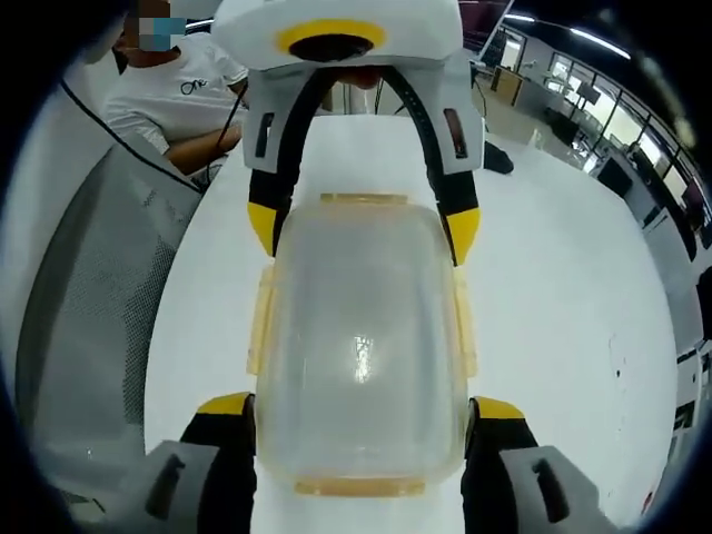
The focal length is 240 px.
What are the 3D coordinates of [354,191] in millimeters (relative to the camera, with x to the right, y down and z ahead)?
(-3, -109, 265)

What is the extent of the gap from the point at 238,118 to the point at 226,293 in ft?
2.26

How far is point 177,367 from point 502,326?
318mm

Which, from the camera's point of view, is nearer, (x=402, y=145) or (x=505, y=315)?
(x=505, y=315)

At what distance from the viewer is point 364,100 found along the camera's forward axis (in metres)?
1.41

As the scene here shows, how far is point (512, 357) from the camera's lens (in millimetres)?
177

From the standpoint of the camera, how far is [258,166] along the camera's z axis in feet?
0.37

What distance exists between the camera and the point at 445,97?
0.247 ft

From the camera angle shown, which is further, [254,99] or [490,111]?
[490,111]

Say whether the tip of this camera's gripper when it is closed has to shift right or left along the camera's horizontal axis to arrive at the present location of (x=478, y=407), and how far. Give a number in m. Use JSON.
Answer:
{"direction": "right", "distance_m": 0.046}

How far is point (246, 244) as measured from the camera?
23.3 cm

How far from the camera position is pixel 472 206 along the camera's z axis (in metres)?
0.11

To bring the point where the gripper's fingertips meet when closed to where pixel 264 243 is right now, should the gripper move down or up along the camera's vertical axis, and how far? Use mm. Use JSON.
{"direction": "up", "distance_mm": 83}

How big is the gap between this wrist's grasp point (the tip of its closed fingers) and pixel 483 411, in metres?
0.06

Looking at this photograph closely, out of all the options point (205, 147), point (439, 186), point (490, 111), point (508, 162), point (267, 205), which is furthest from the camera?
point (490, 111)

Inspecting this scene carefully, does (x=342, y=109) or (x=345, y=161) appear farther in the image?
(x=342, y=109)

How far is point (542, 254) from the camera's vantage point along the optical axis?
0.752 feet

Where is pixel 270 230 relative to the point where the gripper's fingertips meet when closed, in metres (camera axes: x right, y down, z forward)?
(-0.067, -0.090, 0.015)

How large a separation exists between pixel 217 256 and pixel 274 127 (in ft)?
0.58

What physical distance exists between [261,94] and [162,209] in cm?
25.5

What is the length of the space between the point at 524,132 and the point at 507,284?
327.7cm

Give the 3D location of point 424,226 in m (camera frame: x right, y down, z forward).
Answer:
(0.049, -0.042, 0.163)

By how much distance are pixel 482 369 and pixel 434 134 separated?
0.600ft

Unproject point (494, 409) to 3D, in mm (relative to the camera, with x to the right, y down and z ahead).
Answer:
(62, 57, 82)

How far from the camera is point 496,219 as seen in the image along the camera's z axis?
0.822 ft

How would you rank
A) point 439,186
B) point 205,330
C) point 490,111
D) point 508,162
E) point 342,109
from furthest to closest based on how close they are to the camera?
point 490,111 > point 342,109 > point 508,162 > point 205,330 > point 439,186

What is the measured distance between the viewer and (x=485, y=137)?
358 millimetres
